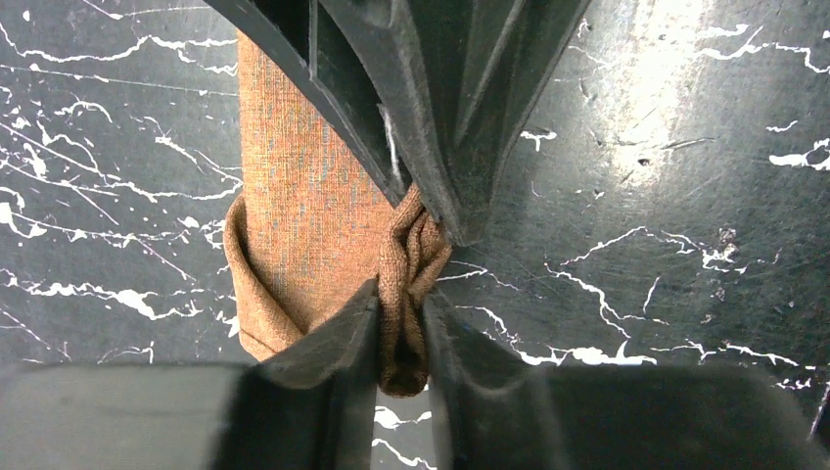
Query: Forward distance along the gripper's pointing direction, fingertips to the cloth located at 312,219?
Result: about 0.048 m
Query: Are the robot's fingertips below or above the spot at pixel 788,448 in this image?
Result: above
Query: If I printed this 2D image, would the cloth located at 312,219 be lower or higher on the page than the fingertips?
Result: higher
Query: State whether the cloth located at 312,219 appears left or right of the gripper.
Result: left
